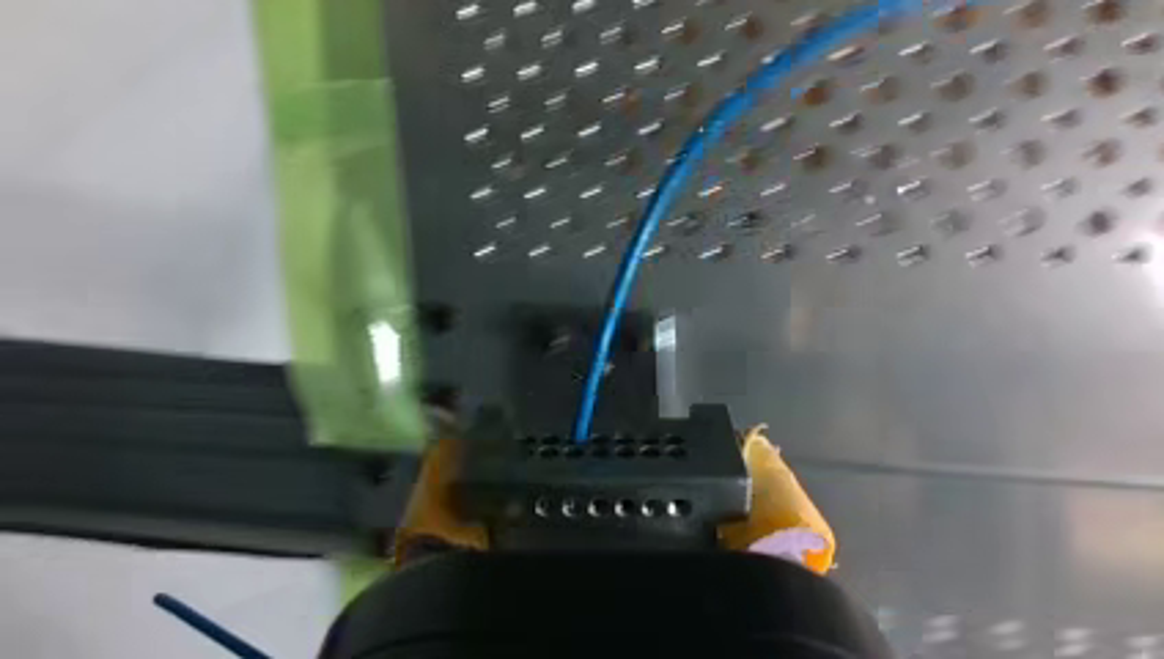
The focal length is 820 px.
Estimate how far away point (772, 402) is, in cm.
27.6
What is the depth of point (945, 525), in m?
0.270
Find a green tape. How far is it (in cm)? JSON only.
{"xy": [341, 275], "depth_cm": 30.4}
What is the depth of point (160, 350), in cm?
32.5
